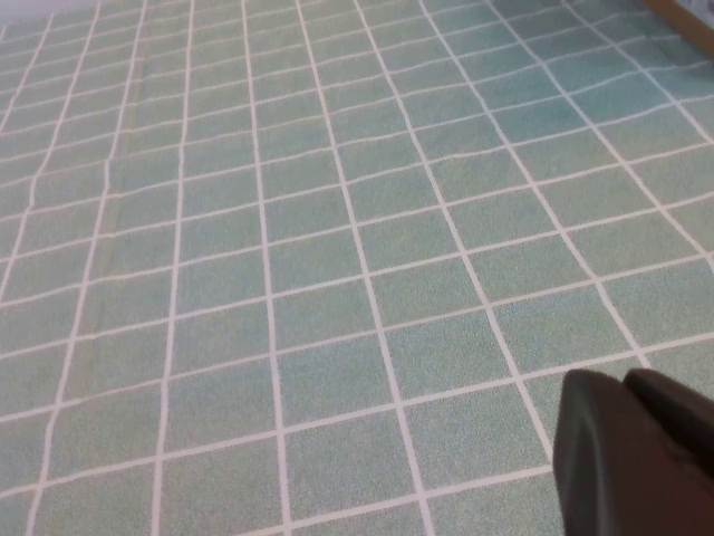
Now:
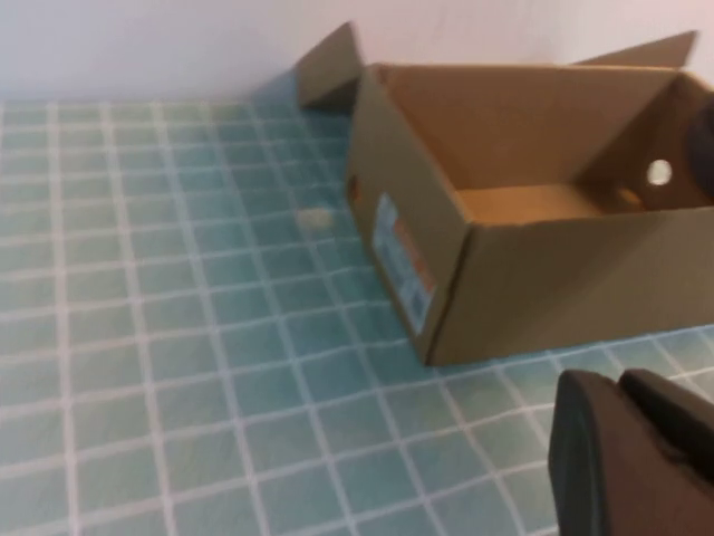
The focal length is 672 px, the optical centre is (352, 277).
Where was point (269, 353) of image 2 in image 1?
[531, 94]
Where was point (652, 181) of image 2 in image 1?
out of view
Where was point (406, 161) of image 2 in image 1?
out of view
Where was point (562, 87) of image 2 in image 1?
out of view
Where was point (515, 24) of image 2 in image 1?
out of view
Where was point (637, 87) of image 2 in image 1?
out of view
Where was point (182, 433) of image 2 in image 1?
[444, 162]
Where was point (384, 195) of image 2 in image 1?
out of view
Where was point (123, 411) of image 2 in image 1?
[383, 152]
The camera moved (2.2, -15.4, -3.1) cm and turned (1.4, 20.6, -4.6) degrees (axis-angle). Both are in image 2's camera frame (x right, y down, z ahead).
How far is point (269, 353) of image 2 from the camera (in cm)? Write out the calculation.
Match in image 1: (531, 94)
Lens distortion: small
With the camera's turn undone = (531, 94) rotated by (-1.4, -20.6, 4.6) degrees = (298, 122)
Disparity in y = 122 - 353 = -231 px
Pixels from centre = 122 - 277 = -155 px
Depth = (focal length * move down - pixels from centre * move ahead) / disparity = (672 * (-15.4) - (-155) * (-3.1)) / (-231) = (-10348.8 - 480.5) / (-231) = -10829.3 / (-231) = 46.9 cm
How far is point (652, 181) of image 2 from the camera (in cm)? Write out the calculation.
Match in image 1: out of view, so can't triangulate
Estimated depth: about 67.5 cm
